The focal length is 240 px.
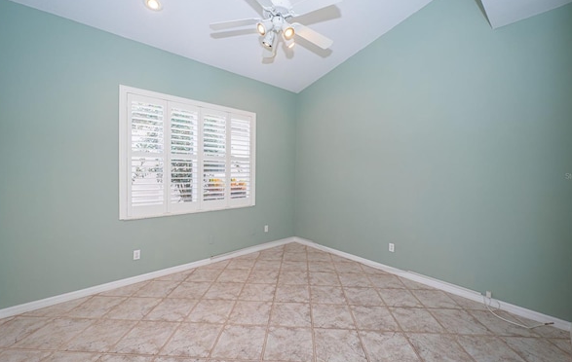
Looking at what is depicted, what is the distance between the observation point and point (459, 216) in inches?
109

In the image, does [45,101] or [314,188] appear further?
[314,188]

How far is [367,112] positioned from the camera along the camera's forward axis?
3.62m

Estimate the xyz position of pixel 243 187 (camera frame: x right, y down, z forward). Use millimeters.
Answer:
(-734, 104, 4059)

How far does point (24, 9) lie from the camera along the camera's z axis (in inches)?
89.5

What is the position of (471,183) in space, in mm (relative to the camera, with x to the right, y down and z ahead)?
(2107, 25, 2680)

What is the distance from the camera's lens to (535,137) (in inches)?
89.5

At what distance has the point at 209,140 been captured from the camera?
3.59 metres

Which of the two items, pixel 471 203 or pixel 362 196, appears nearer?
pixel 471 203

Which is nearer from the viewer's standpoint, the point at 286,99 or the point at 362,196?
the point at 362,196

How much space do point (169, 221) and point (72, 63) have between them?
2069 millimetres

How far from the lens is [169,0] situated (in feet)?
7.97

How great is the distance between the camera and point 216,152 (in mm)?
3681

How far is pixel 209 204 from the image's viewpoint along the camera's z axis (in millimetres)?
3642

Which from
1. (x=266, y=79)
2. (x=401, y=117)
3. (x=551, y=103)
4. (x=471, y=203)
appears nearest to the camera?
(x=551, y=103)

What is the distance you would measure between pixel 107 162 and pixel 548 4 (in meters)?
4.74

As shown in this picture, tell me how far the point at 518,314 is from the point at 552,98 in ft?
6.94

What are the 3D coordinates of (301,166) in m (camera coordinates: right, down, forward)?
(0.31, -0.28, 4.66)

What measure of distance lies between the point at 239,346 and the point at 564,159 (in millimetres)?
3306

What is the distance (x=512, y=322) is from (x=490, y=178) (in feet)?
4.59

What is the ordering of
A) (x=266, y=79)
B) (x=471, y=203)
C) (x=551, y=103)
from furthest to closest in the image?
(x=266, y=79), (x=471, y=203), (x=551, y=103)

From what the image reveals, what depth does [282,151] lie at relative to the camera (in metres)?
4.57

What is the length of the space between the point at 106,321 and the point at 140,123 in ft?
7.09
